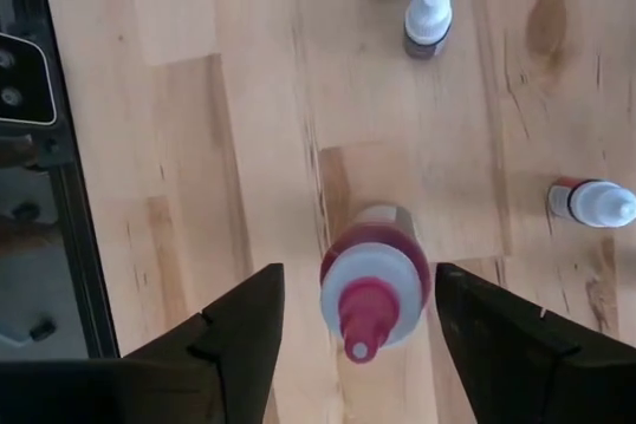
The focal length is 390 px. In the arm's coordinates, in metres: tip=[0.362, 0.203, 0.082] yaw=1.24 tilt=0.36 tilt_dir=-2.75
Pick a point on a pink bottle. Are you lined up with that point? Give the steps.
Pink bottle: at (371, 279)
Going straight down, the gripper lands at: (364, 279)
Offset right in the picture ≈ 0.003 m
Offset up in the picture ≈ 0.003 m
Picture right, in the arm's axes = (cos(yaw), sin(yaw)) = (cos(1.24), sin(1.24)) = (0.325, 0.946)
Picture up, in the arm's axes = (-sin(yaw), cos(yaw)) = (-0.946, 0.325)
Move = offset right × picture right + offset up × picture up = 0.003 × (0.325, 0.946) + 0.003 × (-0.946, 0.325) = (-0.002, 0.004) m
Goal = tip + move = (0.362, 0.203) + (-0.002, 0.004) = (0.360, 0.207) m
Distance to move = √((-0.002)² + 0.004²) = 0.004 m
Lined up (within 0.02 m)? 0.004 < 0.02, so yes
